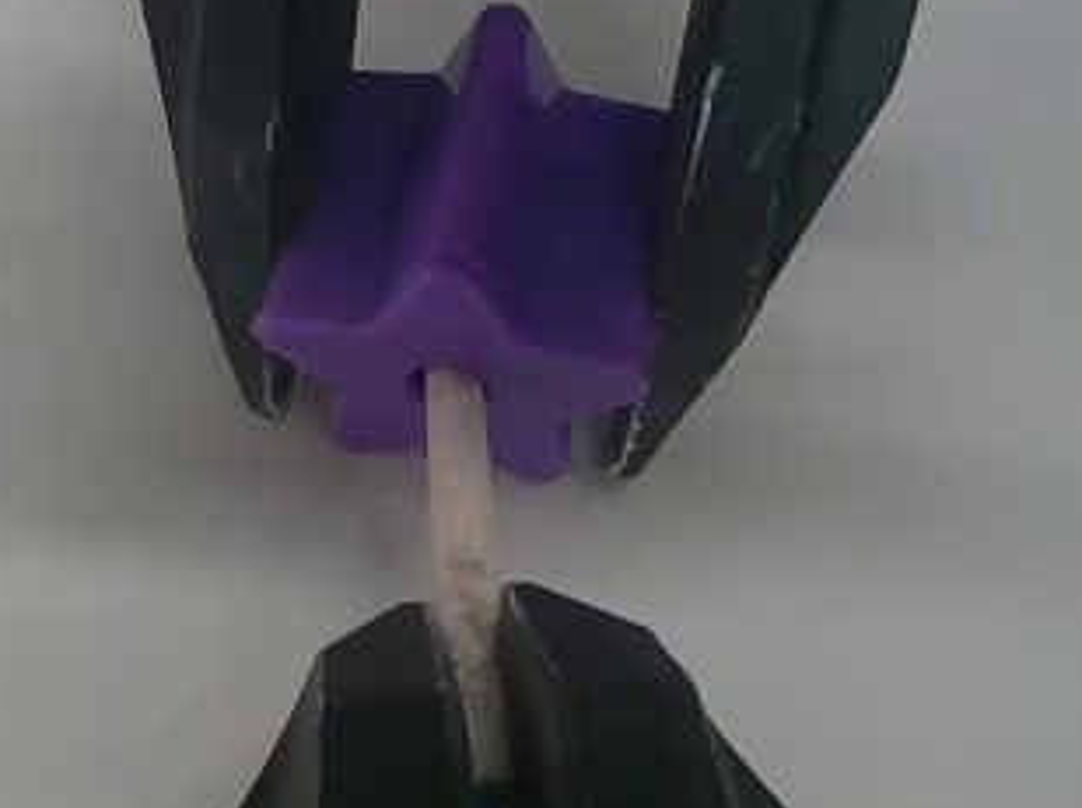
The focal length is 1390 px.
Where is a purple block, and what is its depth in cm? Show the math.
Pixel: (481, 239)
Endpoints: (310, 205), (651, 265)
Span in the image = sqrt((651 - 310)^2 + (265 - 205)^2) = 346 px
Actual span ≈ 2.9 cm
Depth = focal length * actual span / span in the image = 1390 * 2.9 / 346 = 11.7 cm
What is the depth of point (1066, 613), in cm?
12.2
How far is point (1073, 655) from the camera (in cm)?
12.0
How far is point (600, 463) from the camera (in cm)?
13.1
